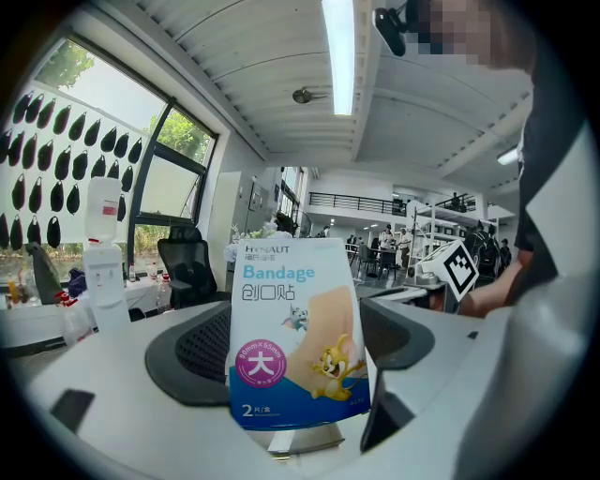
- 3D dist the spot at pixel <273, 133> to the spot at pixel <426, 236>: 10.9 feet.
- spatial distance the spot at pixel <228, 214> to the spot at pixel <372, 182>: 17.7 feet.
- proximity winner the spot at pixel <246, 110> vs the spot at pixel <426, 236>: The spot at pixel <246, 110>.
